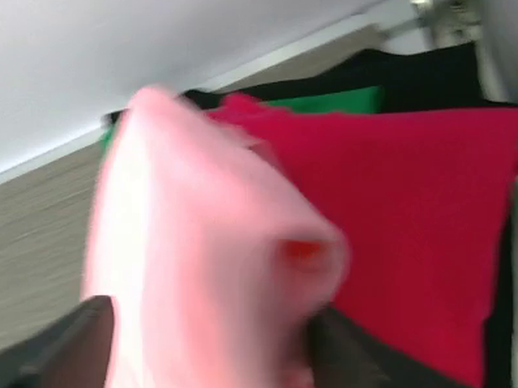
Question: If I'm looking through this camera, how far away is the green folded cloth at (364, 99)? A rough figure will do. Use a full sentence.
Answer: The distance from the camera to the green folded cloth at (364, 99) is 0.29m.

